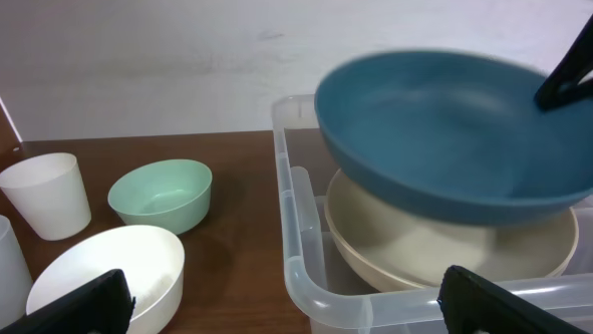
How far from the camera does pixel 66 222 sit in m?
0.364

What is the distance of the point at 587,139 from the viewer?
221 mm

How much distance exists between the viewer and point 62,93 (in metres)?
0.598

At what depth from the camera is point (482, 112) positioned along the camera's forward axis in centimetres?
28.0

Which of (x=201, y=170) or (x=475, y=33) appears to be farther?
(x=475, y=33)

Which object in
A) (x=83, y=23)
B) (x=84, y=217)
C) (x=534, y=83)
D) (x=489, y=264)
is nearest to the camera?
(x=534, y=83)

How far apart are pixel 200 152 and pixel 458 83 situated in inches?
16.24

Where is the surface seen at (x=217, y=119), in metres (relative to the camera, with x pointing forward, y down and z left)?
(0.623, -0.090, 0.152)

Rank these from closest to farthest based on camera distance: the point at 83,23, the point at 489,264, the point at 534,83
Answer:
1. the point at 534,83
2. the point at 489,264
3. the point at 83,23

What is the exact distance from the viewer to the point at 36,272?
331mm

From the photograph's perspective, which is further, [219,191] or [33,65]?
[33,65]

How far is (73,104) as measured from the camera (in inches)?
23.89

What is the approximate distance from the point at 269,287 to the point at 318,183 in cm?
15.5

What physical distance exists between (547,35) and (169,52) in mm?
647

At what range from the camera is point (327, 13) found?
0.538 metres

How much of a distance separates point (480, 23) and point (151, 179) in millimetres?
571

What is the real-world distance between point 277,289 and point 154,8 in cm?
49.2

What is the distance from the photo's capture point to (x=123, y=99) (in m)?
0.603

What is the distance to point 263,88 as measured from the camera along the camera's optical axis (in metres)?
0.595

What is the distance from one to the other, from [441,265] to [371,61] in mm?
189

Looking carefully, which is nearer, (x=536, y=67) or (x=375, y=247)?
(x=375, y=247)

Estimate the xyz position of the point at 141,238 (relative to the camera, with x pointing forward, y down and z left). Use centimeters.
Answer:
(31.0, 6.9, 15.0)

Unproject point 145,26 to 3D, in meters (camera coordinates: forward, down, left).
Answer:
(0.545, -0.238, 0.255)
